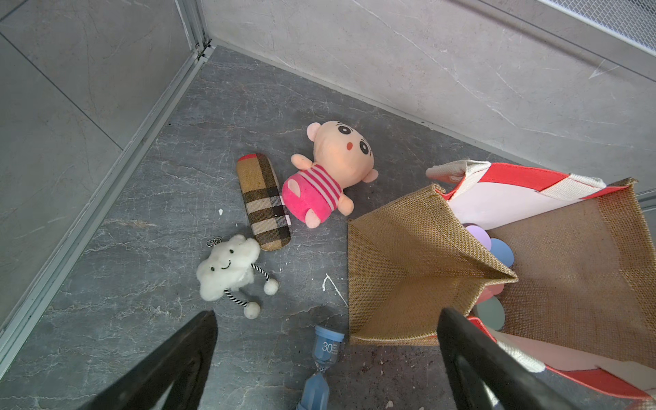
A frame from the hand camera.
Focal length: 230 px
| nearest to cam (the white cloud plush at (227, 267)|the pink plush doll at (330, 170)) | white cloud plush |
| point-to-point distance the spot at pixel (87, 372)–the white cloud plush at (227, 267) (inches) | 7.9 |
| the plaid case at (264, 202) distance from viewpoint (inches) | 14.5 |
